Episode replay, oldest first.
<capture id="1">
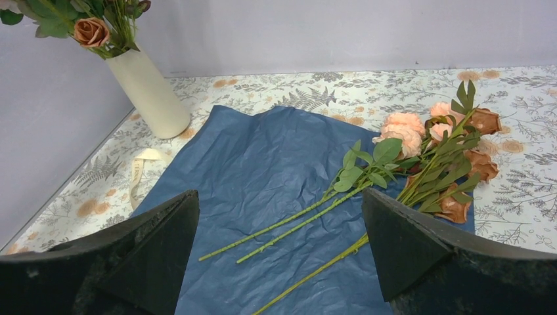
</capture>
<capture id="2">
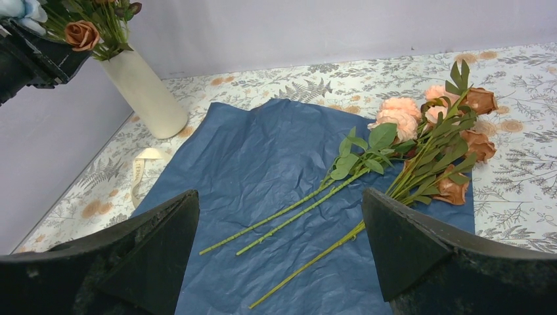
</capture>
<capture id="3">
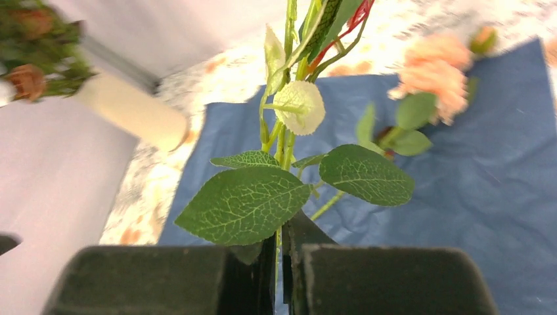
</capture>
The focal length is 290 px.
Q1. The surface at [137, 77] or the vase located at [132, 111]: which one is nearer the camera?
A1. the vase located at [132, 111]

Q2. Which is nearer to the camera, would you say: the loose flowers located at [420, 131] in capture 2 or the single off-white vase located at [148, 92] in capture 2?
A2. the loose flowers

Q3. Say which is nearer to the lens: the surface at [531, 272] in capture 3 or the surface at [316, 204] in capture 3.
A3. the surface at [531, 272] in capture 3

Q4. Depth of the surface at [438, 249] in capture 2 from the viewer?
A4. roughly 3.0 inches

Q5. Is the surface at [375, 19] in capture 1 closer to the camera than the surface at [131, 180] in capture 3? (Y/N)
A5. Y

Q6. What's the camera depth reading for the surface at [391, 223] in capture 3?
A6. roughly 12.4 inches

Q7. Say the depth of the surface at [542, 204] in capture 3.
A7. roughly 9.8 inches

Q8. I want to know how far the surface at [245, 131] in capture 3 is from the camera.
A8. roughly 18.7 inches

